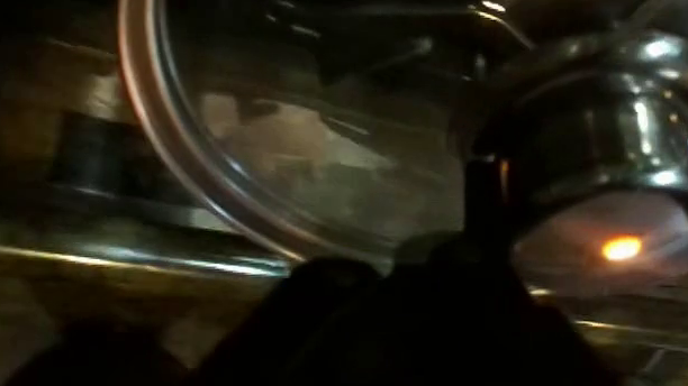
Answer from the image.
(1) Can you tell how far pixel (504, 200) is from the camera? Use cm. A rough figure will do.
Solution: 14 cm
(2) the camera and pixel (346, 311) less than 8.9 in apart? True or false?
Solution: true
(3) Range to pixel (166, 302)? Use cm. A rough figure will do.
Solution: 48 cm
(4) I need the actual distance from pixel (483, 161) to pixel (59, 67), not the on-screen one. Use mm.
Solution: 389 mm
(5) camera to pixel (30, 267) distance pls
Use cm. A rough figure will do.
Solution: 44 cm
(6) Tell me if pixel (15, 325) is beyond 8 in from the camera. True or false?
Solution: true
